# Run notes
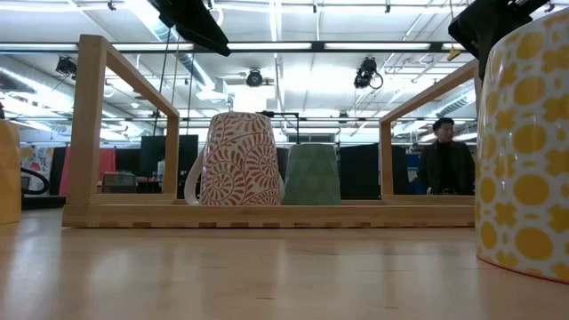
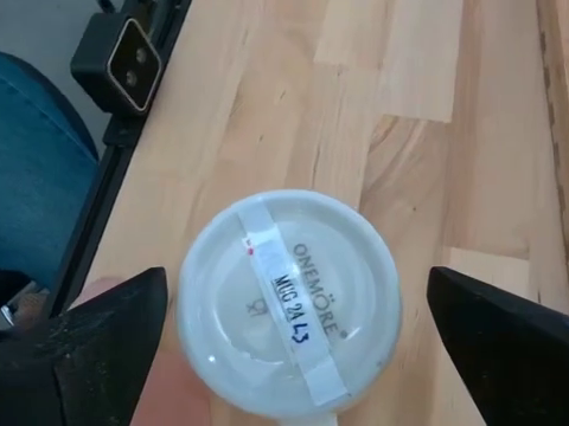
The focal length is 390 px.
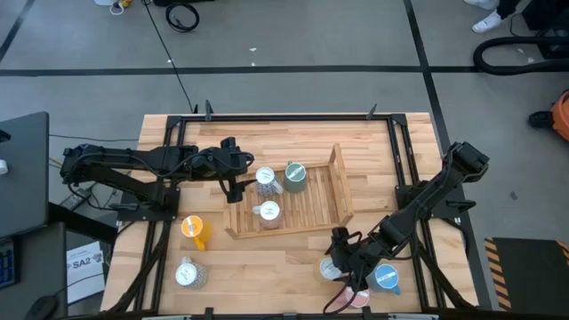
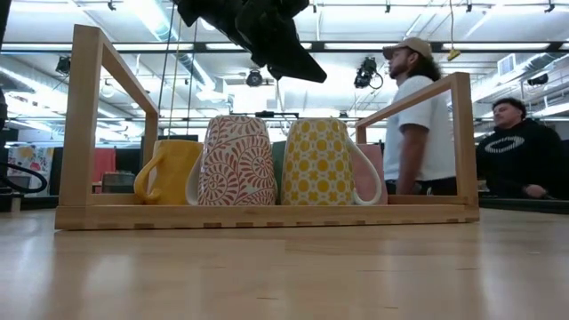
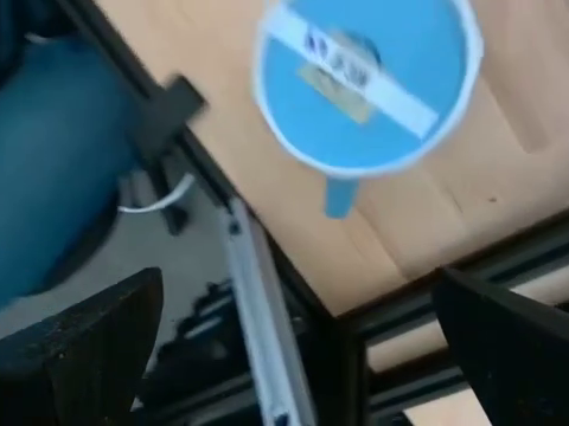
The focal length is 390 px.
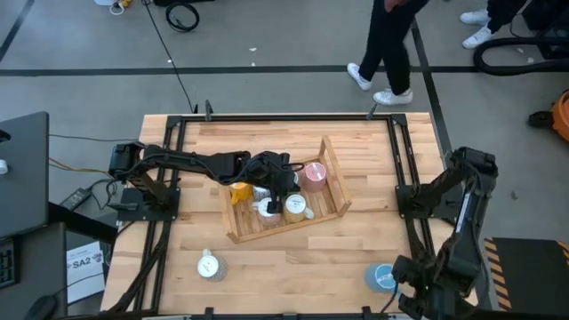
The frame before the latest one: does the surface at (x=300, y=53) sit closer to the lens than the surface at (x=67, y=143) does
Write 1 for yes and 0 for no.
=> 1
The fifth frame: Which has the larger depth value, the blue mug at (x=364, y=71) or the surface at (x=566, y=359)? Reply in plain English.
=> Between the blue mug at (x=364, y=71) and the surface at (x=566, y=359), the more distant from the lens is the blue mug at (x=364, y=71).
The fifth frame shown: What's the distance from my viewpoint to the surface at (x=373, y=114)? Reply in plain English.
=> From the lens, the surface at (x=373, y=114) is about 13.0 centimeters away.
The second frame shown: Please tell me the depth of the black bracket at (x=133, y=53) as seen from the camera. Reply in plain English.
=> Measured from the camera, the black bracket at (x=133, y=53) is 22.9 centimeters away.
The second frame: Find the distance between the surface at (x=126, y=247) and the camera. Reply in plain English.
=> The surface at (x=126, y=247) appears at a camera distance of 22.6 centimeters.
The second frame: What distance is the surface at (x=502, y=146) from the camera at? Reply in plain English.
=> Looking through the camera, the surface at (x=502, y=146) is about 22.7 centimeters away.
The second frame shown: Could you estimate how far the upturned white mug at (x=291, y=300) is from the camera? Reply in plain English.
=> Relative to the camera, the upturned white mug at (x=291, y=300) sits at a depth of 10.7 centimeters.
